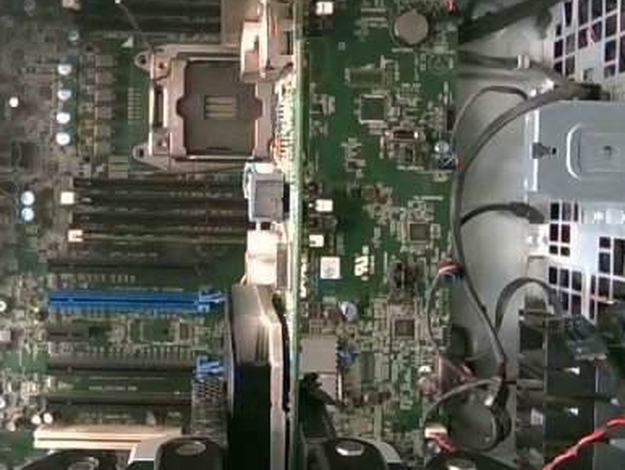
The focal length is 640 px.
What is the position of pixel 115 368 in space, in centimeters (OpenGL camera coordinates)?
(-11.8, -8.0, -37.4)

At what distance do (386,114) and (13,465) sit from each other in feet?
1.02

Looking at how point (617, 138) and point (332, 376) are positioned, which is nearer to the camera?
point (617, 138)

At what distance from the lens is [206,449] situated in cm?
10.7

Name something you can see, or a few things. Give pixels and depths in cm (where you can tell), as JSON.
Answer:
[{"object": "gpu", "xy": [295, 230]}, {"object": "motherboard", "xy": [120, 216], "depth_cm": 36.8}, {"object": "processor socket", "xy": [203, 104], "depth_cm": 37.2}]

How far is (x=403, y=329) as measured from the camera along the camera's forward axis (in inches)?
15.68

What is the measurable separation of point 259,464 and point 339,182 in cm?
27.6

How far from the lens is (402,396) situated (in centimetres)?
40.2

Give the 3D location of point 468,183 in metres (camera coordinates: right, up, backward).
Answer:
(0.096, 0.032, -0.410)

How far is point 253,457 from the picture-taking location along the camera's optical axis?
124 millimetres

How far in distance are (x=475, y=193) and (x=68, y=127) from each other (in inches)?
9.95

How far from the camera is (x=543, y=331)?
0.34 m

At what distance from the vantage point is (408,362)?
401 mm

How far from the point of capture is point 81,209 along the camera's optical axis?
362 mm

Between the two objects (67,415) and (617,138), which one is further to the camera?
(67,415)

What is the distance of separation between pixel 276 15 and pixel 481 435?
336mm

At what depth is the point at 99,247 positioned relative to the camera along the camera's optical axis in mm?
370
